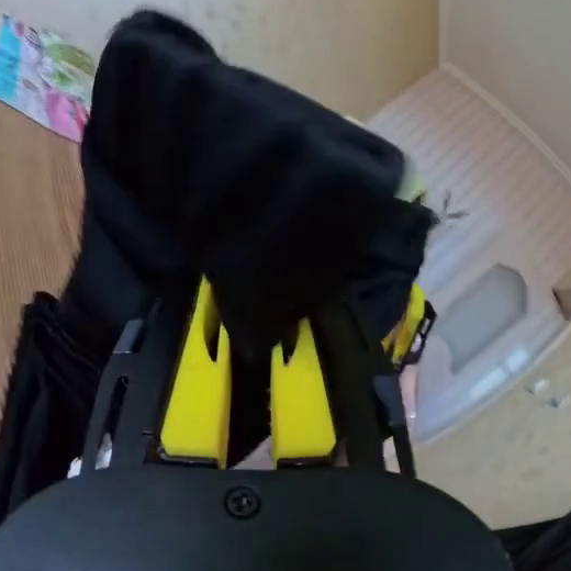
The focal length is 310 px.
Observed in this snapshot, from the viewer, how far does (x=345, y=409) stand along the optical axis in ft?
0.234

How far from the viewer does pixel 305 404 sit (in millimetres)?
73

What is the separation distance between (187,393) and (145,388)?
1.1cm

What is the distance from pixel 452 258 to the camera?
2325 mm

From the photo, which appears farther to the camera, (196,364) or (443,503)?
(196,364)

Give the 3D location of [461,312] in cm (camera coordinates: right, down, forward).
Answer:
(142.4, 23.3, 229.7)

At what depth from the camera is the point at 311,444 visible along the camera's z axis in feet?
0.215

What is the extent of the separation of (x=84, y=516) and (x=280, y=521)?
36 millimetres

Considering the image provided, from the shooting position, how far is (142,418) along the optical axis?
0.064 metres

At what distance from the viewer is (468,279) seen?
2.277 m

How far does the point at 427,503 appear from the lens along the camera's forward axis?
0.049 m

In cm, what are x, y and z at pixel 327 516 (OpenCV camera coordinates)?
(0.8, 4.2, 4.7)

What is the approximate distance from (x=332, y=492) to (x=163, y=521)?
0.031 meters

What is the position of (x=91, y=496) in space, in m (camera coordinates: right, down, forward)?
(-0.036, 0.041, 0.044)

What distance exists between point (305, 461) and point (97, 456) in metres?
0.047

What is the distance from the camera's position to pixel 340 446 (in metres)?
0.066

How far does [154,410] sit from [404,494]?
57mm

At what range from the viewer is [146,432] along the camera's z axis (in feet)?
0.203

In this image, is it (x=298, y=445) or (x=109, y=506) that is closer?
(x=109, y=506)
